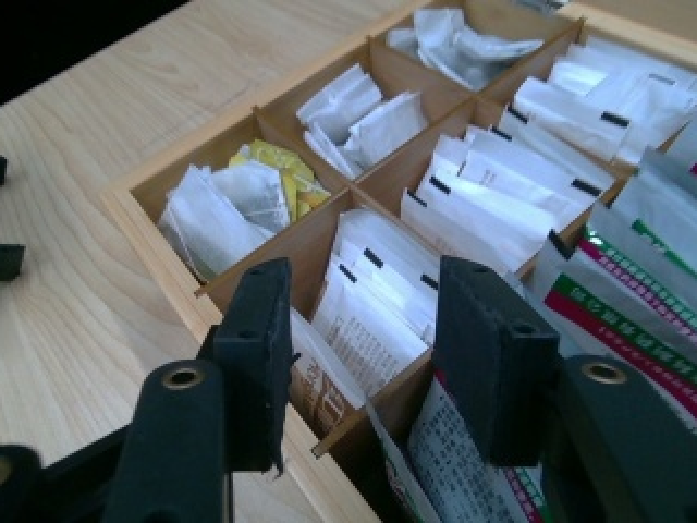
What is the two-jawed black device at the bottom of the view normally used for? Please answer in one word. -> Gripping
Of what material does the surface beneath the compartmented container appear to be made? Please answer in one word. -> Wood
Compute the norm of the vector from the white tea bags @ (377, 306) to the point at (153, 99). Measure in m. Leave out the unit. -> 0.290
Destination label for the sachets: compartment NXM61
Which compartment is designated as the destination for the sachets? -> The sachets are designated for compartment NXM61.
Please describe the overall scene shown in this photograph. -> A wooden box divided into compartments rests on a light wood-grain surface and holds many packets and sachets, most of them white or silvery. Some packets bear green and pink bands, and one compartment also contains something yellow. The dark jaws of a gripper extend over the box from the bottom of the view.
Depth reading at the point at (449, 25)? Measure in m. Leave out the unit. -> 0.247
